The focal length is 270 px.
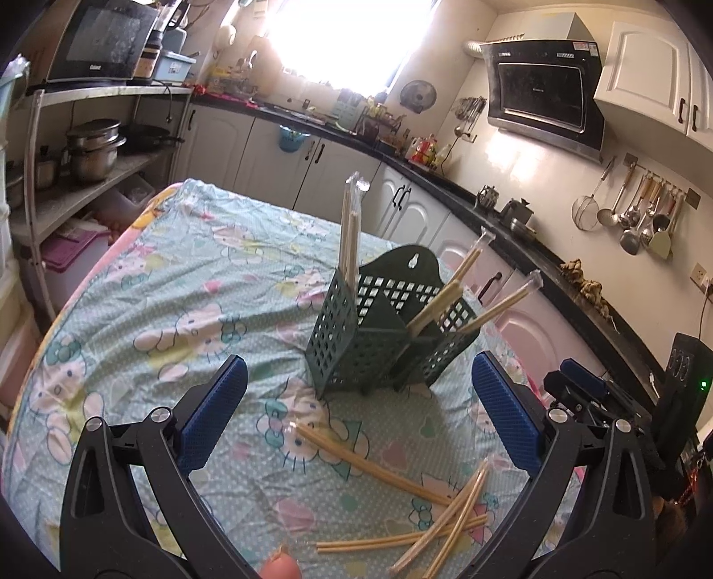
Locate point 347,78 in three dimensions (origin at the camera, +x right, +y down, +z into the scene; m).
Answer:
(-0.065, -1.623, 1.722)

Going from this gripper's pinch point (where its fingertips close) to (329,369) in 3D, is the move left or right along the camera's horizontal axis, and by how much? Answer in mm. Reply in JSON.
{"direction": "left", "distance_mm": 25}

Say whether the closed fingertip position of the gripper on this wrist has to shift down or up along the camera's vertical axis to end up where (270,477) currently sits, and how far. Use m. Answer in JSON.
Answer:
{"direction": "down", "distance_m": 0.129}

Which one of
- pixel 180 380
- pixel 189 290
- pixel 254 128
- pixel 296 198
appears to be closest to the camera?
pixel 180 380

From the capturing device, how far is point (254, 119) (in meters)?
1.28

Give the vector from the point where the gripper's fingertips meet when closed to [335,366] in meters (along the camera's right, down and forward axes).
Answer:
(-0.019, 0.043, 0.121)

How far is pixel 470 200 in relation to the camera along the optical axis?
1.30 m

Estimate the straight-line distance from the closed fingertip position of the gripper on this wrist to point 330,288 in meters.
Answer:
0.15

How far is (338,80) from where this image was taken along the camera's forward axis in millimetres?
1714

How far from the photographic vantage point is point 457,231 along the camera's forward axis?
933 mm

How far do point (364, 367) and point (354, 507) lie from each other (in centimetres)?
14.4

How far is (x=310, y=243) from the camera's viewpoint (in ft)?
1.77

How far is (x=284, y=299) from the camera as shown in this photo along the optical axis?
1.234 ft

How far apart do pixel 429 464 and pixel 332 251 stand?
422 millimetres

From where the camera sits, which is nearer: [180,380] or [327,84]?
[180,380]

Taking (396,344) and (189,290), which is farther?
(189,290)

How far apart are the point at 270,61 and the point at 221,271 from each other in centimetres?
195.6

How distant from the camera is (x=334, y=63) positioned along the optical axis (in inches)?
64.24

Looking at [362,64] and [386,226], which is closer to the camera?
[386,226]

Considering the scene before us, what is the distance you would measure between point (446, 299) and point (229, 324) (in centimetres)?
24.0

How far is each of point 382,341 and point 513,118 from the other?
168.5cm

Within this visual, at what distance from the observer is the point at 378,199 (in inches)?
62.13

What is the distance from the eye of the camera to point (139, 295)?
256 mm

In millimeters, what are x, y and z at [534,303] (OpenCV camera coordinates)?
(463, 51, 605)

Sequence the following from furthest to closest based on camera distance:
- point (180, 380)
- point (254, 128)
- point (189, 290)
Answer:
point (254, 128)
point (189, 290)
point (180, 380)

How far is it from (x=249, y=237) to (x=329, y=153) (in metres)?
1.26

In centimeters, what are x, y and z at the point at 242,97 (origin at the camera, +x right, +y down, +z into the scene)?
(-72.3, -118.7, 134.0)
